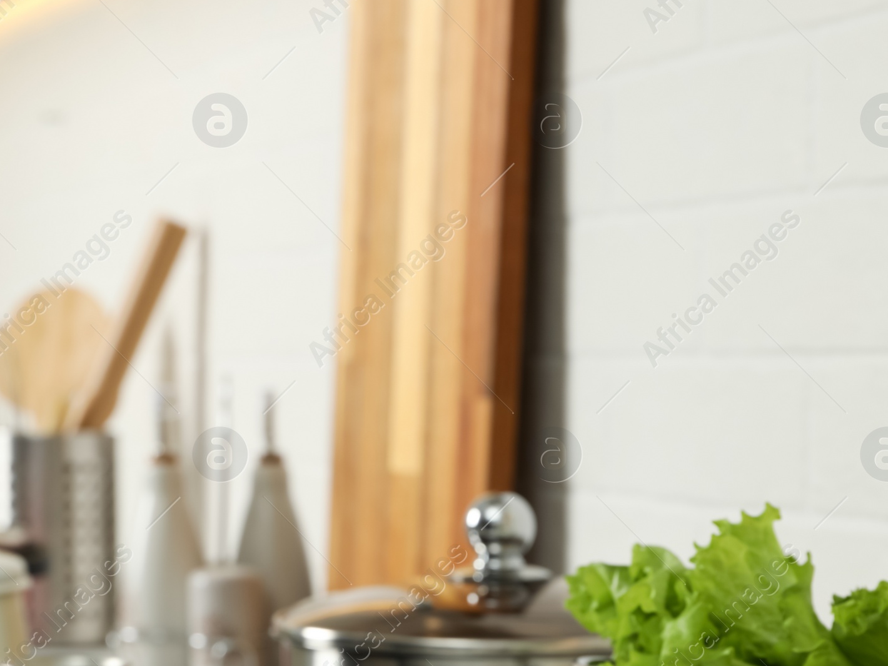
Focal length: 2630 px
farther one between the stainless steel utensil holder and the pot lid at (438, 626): The stainless steel utensil holder.
